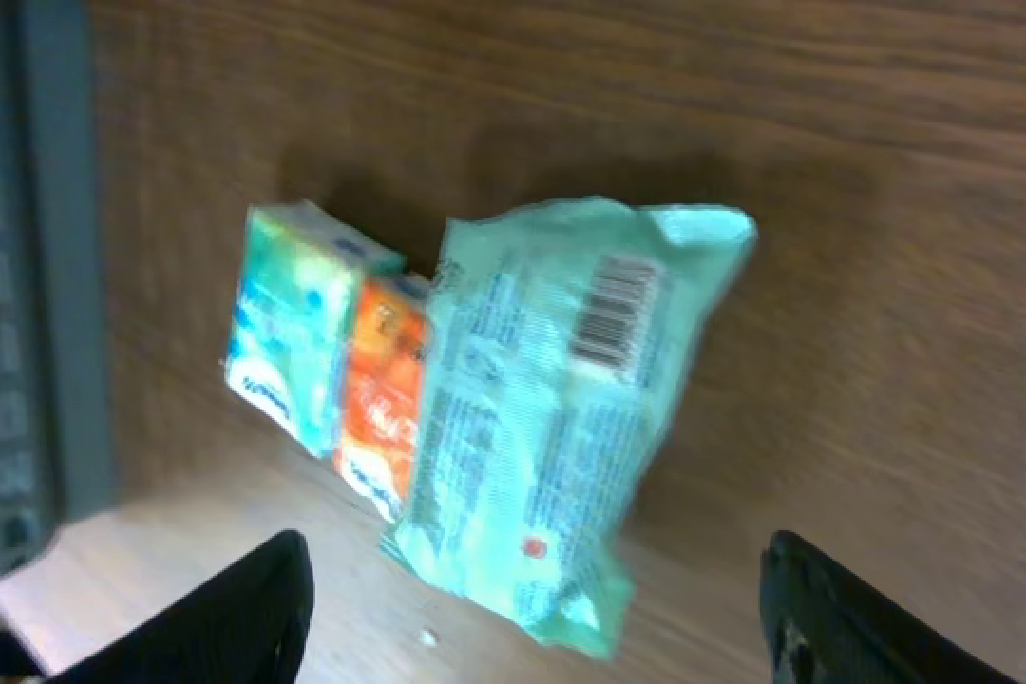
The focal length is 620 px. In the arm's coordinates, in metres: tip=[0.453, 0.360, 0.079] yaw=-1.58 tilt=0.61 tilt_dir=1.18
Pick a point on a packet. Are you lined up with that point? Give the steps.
Packet: at (580, 282)
Where the gripper would land if it went straight down: (703, 413)
Gap right in the image ≈ -0.018 m
Gap up in the image ≈ 0.037 m
Image right, in the arm's axes = (cos(yaw), sin(yaw)) = (cos(-1.58), sin(-1.58)) = (-0.009, -1.000)
Image up, in the arm's axes = (-sin(yaw), cos(yaw)) = (1.000, -0.009)
Move = gap right · image right + gap up · image up = -0.018 · (-0.009, -1.000) + 0.037 · (1.000, -0.009) = (0.037, 0.018) m
Target = tip + move = (0.453, 0.360) + (0.037, 0.018) = (0.490, 0.378) m
Distance to move = √(0.037² + 0.018²) = 0.041 m
Lined up (within 0.02 m)? 0.041 ≥ 0.02, so no
